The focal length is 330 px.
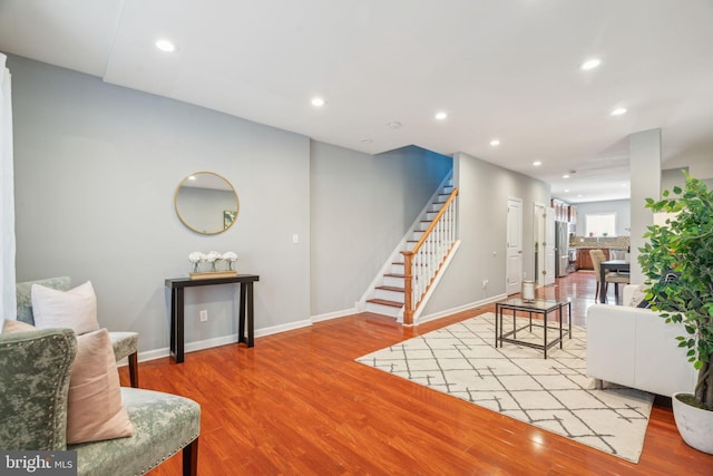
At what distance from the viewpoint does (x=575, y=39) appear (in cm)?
232

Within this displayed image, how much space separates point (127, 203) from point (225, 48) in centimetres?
175

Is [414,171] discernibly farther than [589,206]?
No

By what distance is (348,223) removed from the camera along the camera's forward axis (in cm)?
522

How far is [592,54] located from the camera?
2508 mm

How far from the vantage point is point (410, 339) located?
3846mm

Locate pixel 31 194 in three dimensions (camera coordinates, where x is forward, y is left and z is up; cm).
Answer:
(269, 266, 36)

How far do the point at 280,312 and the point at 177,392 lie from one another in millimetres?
1767

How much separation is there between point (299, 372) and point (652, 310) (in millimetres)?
2662

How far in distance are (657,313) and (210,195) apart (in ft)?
13.4

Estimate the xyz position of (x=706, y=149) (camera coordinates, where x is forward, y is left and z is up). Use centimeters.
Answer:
(536, -574, 144)

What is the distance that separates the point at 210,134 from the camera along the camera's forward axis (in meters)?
3.63

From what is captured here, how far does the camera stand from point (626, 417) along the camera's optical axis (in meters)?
2.16

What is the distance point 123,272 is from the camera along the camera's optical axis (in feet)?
10.1

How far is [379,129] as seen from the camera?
14.1 feet

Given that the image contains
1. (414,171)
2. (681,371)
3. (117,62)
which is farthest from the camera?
(414,171)

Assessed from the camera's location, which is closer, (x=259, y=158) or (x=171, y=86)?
(x=171, y=86)

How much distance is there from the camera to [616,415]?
7.18 feet

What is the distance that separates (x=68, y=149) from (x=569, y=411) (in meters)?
4.46

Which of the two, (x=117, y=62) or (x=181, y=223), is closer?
(x=117, y=62)

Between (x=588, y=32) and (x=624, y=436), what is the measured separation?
260 cm

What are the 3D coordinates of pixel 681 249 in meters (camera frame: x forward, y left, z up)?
(1.86, -1.84, -0.06)

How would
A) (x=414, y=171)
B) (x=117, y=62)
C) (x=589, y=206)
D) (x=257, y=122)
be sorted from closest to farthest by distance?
(x=117, y=62)
(x=257, y=122)
(x=414, y=171)
(x=589, y=206)
